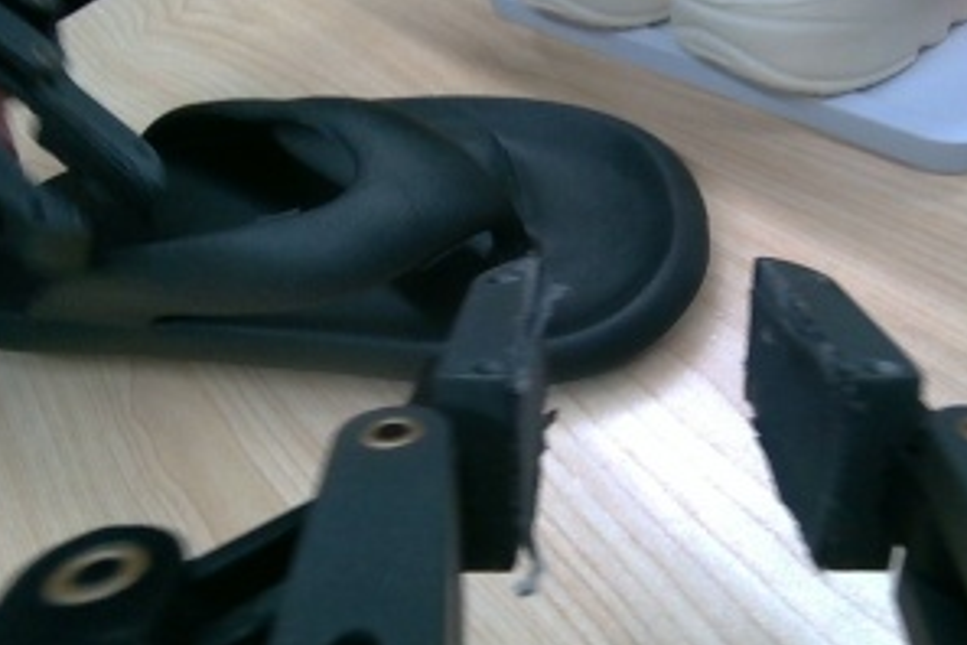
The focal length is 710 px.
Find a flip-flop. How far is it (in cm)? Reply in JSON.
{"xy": [346, 203], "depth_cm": 18.1}
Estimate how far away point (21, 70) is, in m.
0.197
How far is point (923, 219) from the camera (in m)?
0.206
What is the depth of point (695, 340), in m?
0.200
